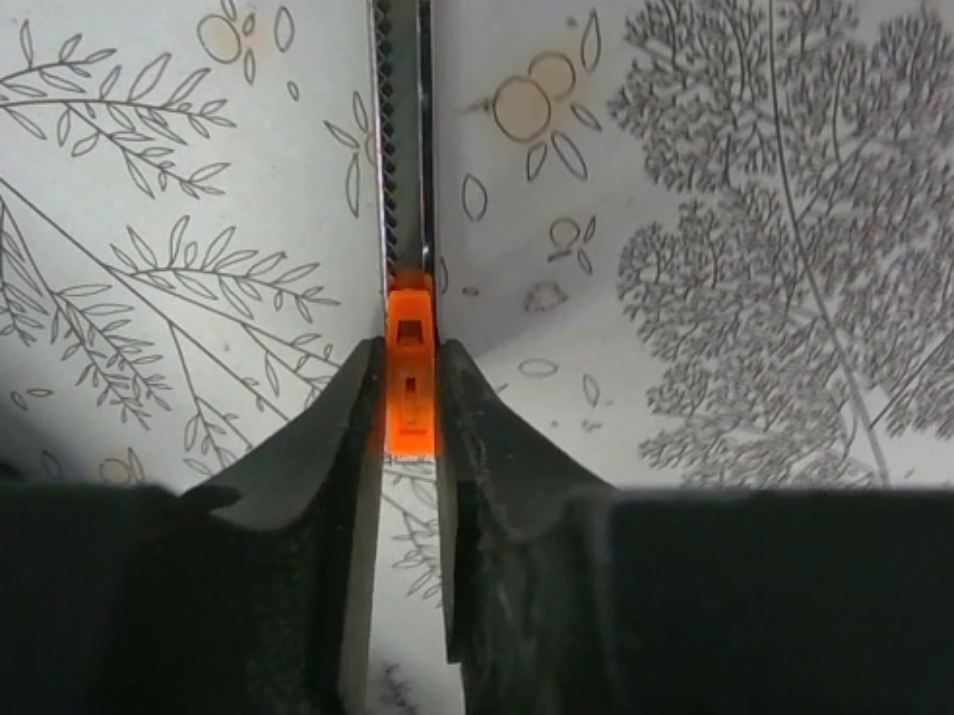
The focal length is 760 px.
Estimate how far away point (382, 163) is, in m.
0.13
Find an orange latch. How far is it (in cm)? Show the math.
Position in the image: (410, 312)
Opposite edges: (411, 272), (411, 456)
Span in the image = 456 - 272 = 184 px
True span ≈ 3.6 cm
Distance = focal length × true span / span in the image = 760 × 3.6 / 184 = 14.9 cm
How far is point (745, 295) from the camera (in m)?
0.14
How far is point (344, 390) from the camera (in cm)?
11.0
